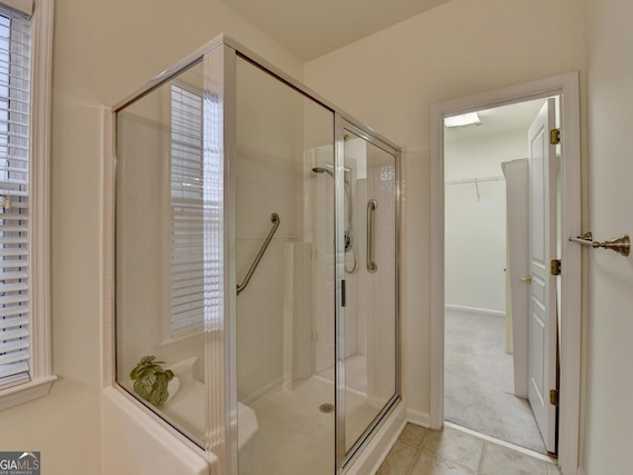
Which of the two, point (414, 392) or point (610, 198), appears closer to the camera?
point (610, 198)

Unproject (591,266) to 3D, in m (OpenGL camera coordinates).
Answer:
(1.41, -0.15, -1.43)

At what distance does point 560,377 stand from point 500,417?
0.64m

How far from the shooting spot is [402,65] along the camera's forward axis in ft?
6.81

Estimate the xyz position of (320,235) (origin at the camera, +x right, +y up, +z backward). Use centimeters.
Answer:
(3, 1, -190)

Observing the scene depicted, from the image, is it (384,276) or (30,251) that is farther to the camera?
(384,276)

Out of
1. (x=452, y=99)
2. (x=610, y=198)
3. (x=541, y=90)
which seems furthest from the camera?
(x=452, y=99)

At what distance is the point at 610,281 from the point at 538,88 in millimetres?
1108

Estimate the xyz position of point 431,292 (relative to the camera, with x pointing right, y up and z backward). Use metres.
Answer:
(0.78, -0.37, -1.93)

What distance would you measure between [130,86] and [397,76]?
5.58ft

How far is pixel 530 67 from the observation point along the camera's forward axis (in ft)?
5.36

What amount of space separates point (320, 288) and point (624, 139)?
5.11ft

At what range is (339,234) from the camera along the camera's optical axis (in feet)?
5.46

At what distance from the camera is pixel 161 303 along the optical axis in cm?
139

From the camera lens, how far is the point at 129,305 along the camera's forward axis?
1412mm

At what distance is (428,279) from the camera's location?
196 cm

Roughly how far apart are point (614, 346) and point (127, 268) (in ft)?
6.89

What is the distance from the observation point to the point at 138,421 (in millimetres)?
1161

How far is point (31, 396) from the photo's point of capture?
117cm

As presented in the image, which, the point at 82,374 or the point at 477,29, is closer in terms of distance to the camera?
the point at 82,374

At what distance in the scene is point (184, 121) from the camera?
1203mm

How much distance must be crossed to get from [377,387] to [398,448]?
1.19 feet

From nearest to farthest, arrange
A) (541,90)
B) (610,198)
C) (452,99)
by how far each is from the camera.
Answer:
(610,198) → (541,90) → (452,99)
